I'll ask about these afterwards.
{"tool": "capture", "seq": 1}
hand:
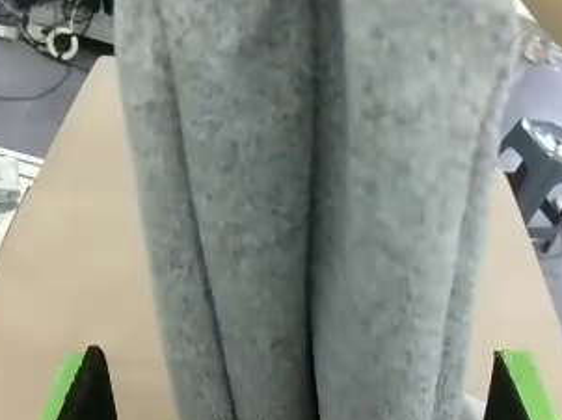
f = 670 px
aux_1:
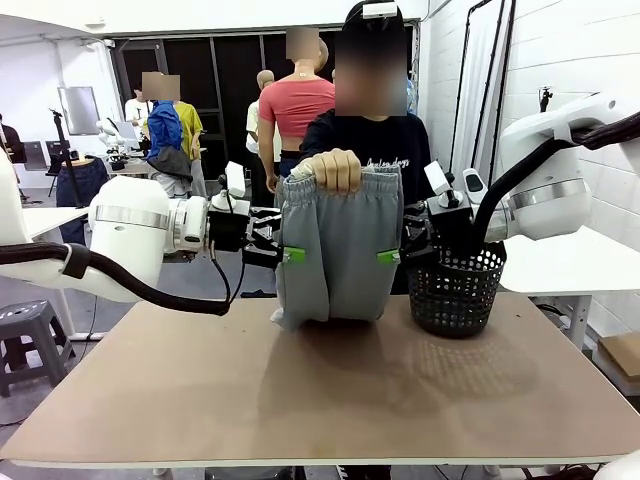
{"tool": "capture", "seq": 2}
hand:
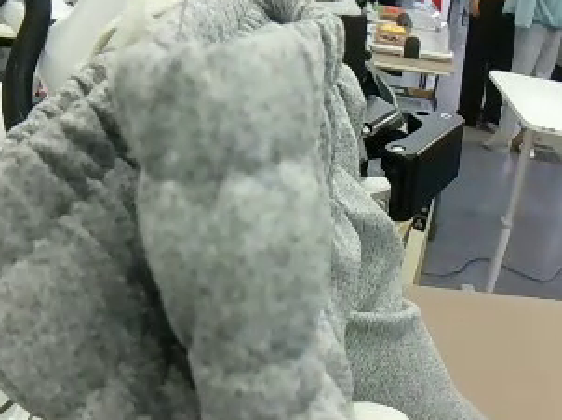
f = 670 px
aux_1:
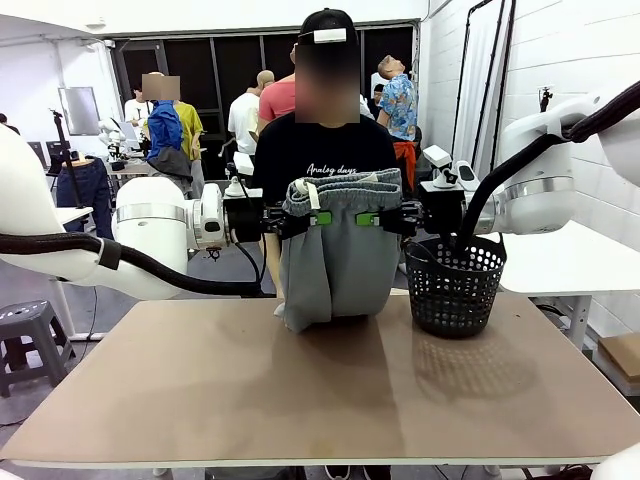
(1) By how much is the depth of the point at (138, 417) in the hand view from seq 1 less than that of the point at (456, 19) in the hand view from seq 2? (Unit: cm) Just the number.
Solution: 393.1
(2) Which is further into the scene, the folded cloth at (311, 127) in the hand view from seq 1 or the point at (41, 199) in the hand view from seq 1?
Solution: point at (41, 199) in the hand view from seq 1
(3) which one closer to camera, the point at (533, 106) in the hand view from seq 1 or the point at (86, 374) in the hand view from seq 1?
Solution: point at (86, 374) in the hand view from seq 1
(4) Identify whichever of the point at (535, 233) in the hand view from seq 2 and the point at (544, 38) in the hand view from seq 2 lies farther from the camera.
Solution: point at (544, 38) in the hand view from seq 2
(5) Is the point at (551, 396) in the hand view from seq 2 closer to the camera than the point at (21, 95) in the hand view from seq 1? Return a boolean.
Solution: True
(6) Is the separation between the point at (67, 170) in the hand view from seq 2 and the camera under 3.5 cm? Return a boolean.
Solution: False
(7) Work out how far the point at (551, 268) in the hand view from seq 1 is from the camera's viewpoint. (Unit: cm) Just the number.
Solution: 237.8
